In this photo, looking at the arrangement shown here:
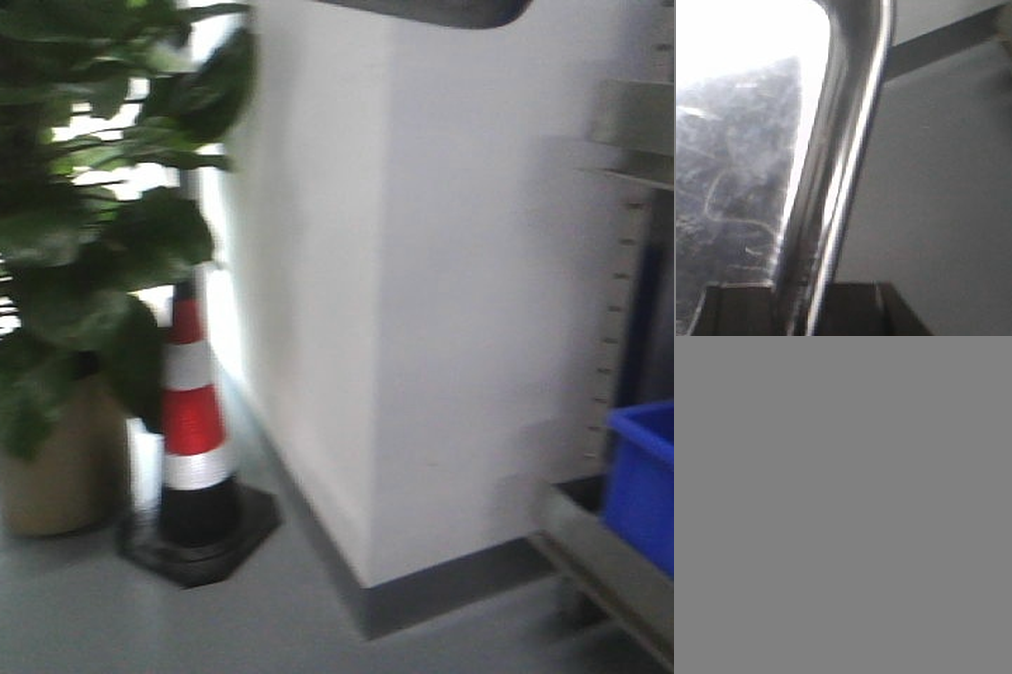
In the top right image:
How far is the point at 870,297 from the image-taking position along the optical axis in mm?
105

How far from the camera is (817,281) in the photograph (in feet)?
0.372

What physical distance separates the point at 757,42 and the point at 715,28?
0.011 meters

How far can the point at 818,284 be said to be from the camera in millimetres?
112

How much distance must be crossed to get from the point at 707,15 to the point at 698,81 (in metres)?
0.022

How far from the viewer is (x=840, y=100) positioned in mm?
148

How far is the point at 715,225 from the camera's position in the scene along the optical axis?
136mm

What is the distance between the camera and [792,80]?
14.6cm

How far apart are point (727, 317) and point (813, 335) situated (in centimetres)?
1.4

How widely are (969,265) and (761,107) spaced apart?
0.914 meters

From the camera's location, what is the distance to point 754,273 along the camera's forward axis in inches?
5.55

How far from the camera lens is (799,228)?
142 mm

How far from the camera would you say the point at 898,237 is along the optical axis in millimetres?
1034

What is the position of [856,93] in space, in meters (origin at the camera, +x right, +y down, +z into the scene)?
(0.003, -0.017, 0.145)

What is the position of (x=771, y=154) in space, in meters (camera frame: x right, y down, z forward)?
(-0.016, -0.003, 0.141)

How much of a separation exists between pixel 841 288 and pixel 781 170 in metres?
0.042

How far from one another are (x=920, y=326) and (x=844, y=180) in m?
0.047

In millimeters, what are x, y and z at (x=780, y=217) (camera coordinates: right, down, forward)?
(-14, 11, 141)
